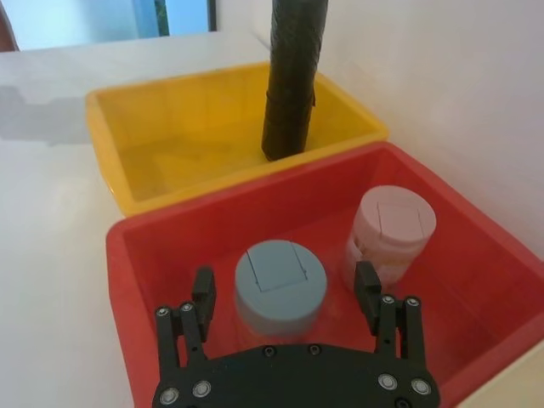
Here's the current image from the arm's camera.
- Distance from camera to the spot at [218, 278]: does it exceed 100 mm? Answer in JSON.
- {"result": true}
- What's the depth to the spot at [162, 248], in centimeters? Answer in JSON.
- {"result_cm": 23.5}
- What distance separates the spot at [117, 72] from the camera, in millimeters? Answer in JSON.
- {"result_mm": 490}
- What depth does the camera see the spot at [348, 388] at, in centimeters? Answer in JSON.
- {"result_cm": 9.6}
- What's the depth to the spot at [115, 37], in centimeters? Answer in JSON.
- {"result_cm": 173.4}
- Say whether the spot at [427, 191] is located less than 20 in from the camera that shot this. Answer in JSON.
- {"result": true}
